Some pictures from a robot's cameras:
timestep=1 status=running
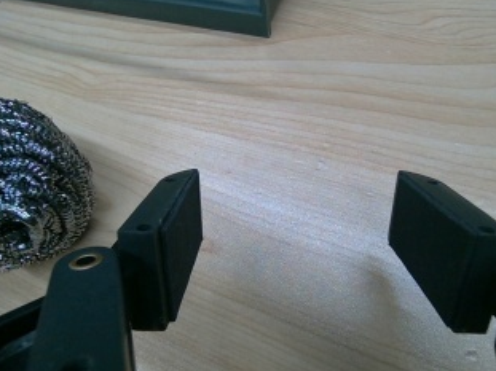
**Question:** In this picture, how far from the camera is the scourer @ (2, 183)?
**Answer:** 10.3 centimetres

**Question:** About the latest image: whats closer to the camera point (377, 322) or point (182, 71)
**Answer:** point (377, 322)

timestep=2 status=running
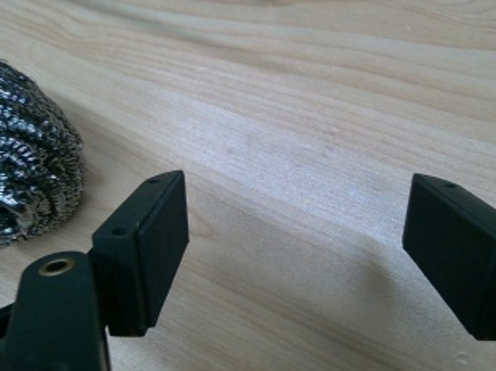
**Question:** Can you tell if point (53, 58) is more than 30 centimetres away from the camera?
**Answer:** no

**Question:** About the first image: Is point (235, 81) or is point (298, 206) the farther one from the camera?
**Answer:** point (235, 81)

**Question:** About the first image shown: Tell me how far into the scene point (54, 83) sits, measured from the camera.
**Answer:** 19.2 centimetres

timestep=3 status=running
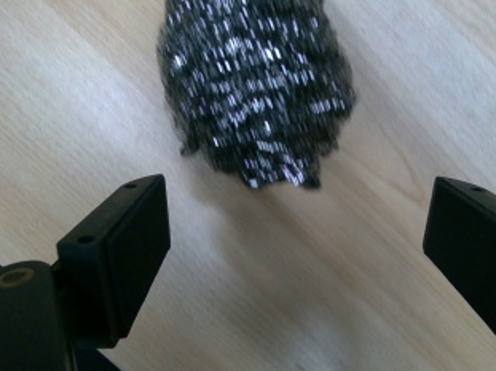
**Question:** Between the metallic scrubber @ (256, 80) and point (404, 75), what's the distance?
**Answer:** 5.8 centimetres

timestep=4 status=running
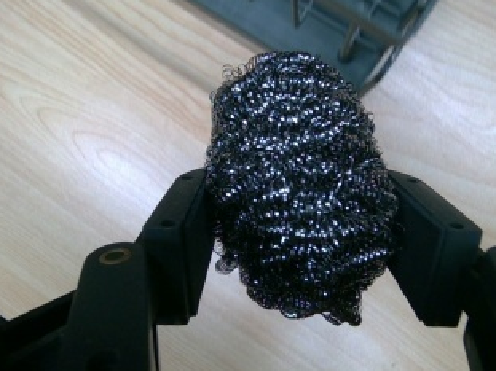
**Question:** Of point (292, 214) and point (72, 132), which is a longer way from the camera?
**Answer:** point (72, 132)

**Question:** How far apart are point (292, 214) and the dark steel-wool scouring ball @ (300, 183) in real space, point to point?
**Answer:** 0.6 centimetres

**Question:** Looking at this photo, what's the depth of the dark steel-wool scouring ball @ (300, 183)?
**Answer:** 6.8 centimetres

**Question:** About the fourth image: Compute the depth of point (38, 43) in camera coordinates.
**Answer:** 24.0 centimetres

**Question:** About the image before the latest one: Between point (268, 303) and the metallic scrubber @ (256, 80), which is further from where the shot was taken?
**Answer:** point (268, 303)

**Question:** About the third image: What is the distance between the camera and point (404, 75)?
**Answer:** 11.7 centimetres

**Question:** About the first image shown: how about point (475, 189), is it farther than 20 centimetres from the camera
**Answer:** no

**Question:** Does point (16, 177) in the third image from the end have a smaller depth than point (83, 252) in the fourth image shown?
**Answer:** yes

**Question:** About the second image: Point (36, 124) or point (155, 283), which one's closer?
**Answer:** point (155, 283)

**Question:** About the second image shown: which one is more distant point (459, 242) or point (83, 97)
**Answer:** point (83, 97)

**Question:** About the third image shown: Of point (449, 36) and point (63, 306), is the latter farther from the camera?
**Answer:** no

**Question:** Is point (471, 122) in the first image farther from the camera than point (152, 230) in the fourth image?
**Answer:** yes

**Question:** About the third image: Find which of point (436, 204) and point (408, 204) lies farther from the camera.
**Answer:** point (408, 204)

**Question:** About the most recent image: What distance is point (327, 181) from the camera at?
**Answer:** 6.8 centimetres

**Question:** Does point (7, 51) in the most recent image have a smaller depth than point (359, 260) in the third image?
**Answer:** no

